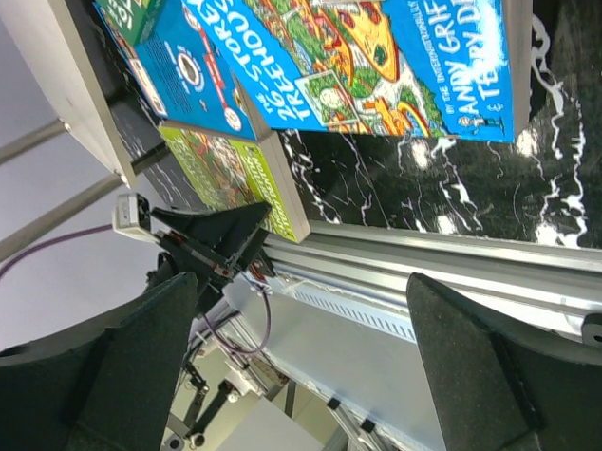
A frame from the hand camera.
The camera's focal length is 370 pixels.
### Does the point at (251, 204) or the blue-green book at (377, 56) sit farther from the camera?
point at (251, 204)

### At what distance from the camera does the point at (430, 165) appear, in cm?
25.9

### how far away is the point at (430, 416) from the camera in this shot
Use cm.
54.3

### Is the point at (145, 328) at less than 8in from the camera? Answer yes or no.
Yes.

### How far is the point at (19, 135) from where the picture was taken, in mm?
690

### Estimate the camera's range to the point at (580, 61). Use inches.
6.5

